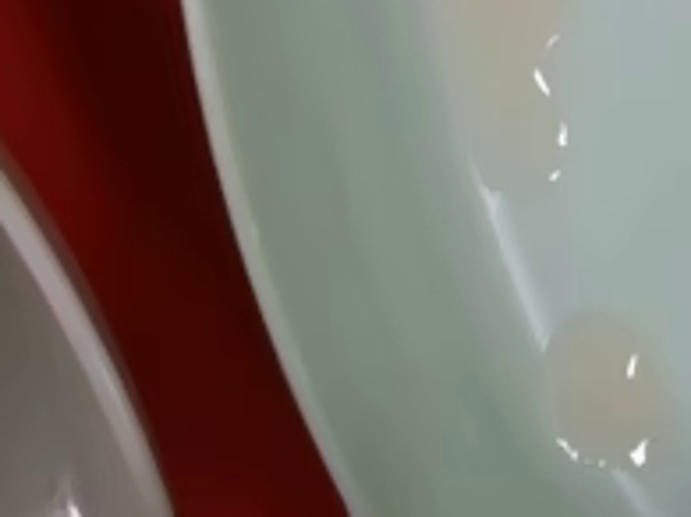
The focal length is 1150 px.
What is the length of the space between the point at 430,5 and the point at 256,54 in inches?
0.51

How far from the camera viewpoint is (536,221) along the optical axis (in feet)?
0.291

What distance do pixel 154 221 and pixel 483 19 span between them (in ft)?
0.098

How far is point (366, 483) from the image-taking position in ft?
0.309

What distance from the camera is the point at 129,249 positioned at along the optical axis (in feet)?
0.305

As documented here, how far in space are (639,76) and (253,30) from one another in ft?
0.090

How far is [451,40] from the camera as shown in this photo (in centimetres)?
8.4

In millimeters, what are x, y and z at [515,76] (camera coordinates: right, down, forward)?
(12, -13, 86)

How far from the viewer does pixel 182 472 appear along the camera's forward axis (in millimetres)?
98

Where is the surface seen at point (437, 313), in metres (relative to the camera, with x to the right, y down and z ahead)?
(0.007, 0.004, 0.089)

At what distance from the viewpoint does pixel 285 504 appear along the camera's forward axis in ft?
0.326

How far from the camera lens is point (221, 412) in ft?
0.318

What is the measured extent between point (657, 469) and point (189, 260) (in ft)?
0.133

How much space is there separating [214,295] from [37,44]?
0.97 inches

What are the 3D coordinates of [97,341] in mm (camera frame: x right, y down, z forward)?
(-20, 7, 92)

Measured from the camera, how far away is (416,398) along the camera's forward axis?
90 millimetres

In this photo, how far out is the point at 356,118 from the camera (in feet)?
0.267
